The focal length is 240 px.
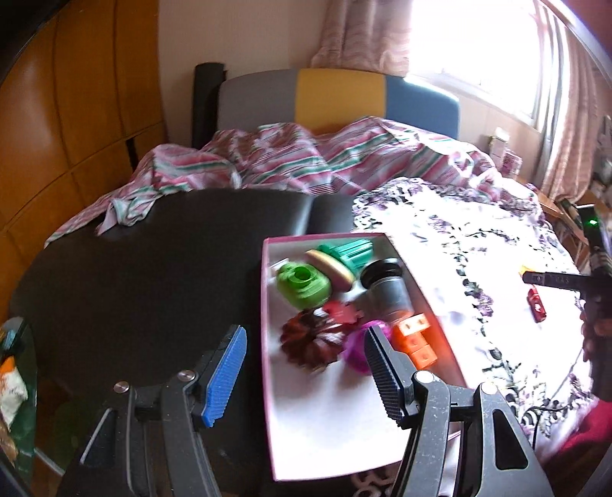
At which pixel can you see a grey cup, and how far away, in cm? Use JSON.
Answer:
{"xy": [386, 290], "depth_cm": 24.6}

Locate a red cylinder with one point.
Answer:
(536, 304)

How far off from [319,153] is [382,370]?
29.95 inches

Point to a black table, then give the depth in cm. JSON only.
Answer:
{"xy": [153, 275], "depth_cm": 32.6}

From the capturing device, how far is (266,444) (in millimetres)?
169

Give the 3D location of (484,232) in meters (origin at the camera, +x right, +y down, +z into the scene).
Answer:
(0.423, -0.083, 0.430)

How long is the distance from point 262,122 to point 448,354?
3.383ft

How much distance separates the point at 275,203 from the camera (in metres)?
0.485

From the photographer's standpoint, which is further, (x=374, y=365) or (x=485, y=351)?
(x=485, y=351)

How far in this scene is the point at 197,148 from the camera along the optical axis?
1.004 m

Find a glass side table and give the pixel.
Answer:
(26, 427)

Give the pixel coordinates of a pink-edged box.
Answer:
(268, 344)

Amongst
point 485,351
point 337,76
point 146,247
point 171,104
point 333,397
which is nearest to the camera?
point 333,397

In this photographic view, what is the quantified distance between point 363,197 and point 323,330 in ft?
1.196

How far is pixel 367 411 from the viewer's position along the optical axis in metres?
0.186

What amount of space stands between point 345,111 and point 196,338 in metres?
0.958

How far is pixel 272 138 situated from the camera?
756 mm

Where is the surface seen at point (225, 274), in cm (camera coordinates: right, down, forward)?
(-11.5, 1.0, 32.9)

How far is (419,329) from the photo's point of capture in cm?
23.0

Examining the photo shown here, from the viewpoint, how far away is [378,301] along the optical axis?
247mm

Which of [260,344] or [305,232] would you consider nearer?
[260,344]

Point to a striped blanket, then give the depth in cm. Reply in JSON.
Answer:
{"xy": [306, 156], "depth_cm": 65.2}

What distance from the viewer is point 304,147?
66.7cm
